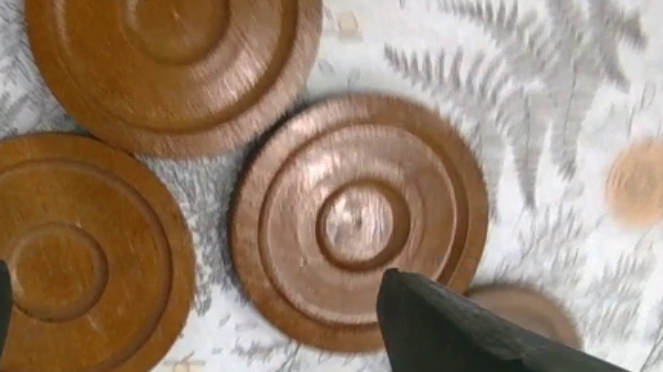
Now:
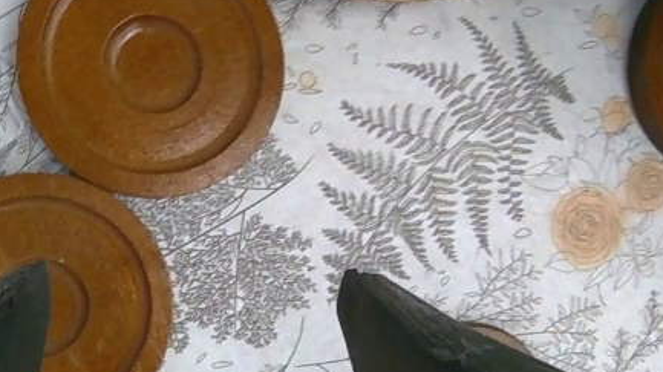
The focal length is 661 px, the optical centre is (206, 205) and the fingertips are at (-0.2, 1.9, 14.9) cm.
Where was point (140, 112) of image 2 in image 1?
[161, 65]
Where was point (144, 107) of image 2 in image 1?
[166, 59]
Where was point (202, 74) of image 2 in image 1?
[231, 21]
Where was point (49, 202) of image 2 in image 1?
[64, 165]
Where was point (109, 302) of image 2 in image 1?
[129, 266]
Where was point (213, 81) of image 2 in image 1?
[243, 29]
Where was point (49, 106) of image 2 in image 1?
[61, 59]
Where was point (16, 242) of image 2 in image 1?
[30, 207]
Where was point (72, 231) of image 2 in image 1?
[89, 195]
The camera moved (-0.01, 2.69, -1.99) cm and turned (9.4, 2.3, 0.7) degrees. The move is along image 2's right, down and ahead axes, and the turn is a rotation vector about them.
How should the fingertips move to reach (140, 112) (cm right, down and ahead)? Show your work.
Same point in image 1: (161, 65)
Lens distortion: small
Corrected for the turn = (161, 65) rotated by (-9.4, -2.3, -0.7) degrees = (134, 176)
Disparity in y = 176 − 112 = 64 px
Pixels from centre = 176 − 205 = -29 px
Depth = (focal length × move down − pixels from centre × move ahead) ÷ disparity = (661 × 2.69 − (-29) × (-1.99)) ÷ 64 = (1778.09 − 57.71) ÷ 64 = 1720.38 ÷ 64 = 26.9 cm
Right of the camera = (x − centre x) × depth ÷ focal length = (140 − 206) × 26.9 ÷ 661 = -2.7 cm
Down from the camera = (y − centre y) × depth ÷ focal length = (112 − 205) × 26.9 ÷ 661 = -3.8 cm
From the fingertips = (right, down, depth) − fingertips = (-2.7, -3.8, 26.9) − (-0.2, 1.9, 14.9) = (-2.5, -5.7, 12.0) cm
If I closed now, would that point be between the fingertips? no
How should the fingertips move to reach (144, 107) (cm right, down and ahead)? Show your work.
Same point in image 1: (166, 59)
Lens distortion: small
Corrected for the turn = (166, 59) rotated by (-9.4, -2.3, -0.7) degrees = (139, 170)
Disparity in y = 170 − 107 = 63 px
Pixels from centre = 170 − 205 = -35 px
Depth = (focal length × move down − pixels from centre × move ahead) ÷ disparity = (661 × 2.69 − (-35) × (-1.99)) ÷ 63 = (1778.09 − 69.65) ÷ 63 = 1708.44 ÷ 63 = 27.1 cm
Right of the camera = (x − centre x) × depth ÷ focal length = (144 − 206) × 27.1 ÷ 661 = -2.5 cm
Down from the camera = (y − centre y) × depth ÷ focal length = (107 − 205) × 27.1 ÷ 661 = -4.0 cm
From the fingertips = (right, down, depth) − fingertips = (-2.5, -4.0, 27.1) − (-0.2, 1.9, 14.9) = (-2.3, -5.9, 12.2) cm
If I closed now, would that point be between the fingertips? no
